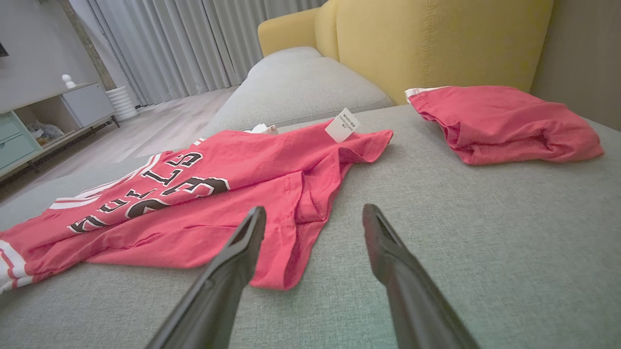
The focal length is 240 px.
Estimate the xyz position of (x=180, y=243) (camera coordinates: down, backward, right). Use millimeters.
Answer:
(42, -201, -111)

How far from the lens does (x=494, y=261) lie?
16.3 centimetres

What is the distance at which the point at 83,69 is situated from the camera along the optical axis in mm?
2621

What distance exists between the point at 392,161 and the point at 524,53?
541 millimetres

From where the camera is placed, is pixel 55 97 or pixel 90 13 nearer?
pixel 55 97

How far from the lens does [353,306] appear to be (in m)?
0.16

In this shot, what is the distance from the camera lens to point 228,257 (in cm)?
8.0

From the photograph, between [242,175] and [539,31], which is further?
[539,31]

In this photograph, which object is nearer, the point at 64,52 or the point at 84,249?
the point at 84,249

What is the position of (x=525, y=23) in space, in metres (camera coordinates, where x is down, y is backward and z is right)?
(-0.363, -0.477, 0.454)

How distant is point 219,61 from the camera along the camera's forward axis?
3.38 meters

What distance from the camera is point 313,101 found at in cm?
65.0

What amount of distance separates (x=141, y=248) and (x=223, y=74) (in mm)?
3895

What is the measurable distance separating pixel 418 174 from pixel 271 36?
3044mm

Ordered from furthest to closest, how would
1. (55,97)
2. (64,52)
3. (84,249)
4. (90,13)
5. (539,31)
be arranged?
(90,13), (64,52), (55,97), (539,31), (84,249)

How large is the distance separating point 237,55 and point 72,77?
6.323ft

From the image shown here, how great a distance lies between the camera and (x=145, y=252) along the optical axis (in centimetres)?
20.3

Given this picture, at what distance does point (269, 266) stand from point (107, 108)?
131.27 inches

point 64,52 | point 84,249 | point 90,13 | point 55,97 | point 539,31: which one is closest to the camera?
point 84,249

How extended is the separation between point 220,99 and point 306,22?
128.5 cm

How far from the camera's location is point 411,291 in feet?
0.22

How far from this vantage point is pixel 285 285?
0.17 metres

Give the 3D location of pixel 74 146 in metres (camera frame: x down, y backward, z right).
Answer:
(-0.493, -2.366, -2.428)
